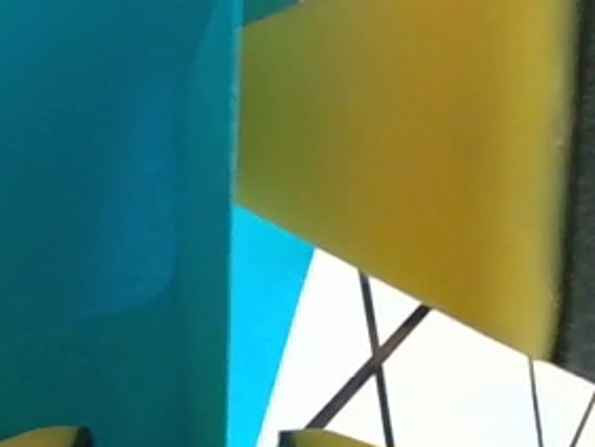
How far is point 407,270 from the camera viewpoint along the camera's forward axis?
7.2cm

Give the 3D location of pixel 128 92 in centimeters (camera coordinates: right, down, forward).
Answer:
(-2.3, -1.8, 11.1)

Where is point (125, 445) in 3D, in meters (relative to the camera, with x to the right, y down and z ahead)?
(-0.021, 0.027, 0.104)

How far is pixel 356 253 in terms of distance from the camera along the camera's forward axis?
7.5 centimetres

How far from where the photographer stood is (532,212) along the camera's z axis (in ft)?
0.216

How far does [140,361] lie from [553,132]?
2.41 inches

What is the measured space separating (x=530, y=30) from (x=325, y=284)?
10.6cm

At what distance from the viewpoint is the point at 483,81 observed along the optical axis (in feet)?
0.220

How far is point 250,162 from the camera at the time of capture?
8.3 cm

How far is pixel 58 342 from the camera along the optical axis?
4.00 inches

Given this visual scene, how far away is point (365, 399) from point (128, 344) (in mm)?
86

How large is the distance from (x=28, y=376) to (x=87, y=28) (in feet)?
0.146

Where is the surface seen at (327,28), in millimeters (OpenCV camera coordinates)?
(3, -18, 77)

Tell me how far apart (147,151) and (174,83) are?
0.011 meters

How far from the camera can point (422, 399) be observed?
8.15 inches

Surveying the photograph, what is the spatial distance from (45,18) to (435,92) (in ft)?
0.177

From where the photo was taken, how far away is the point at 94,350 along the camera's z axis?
104 mm

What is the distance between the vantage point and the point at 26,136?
0.098 meters
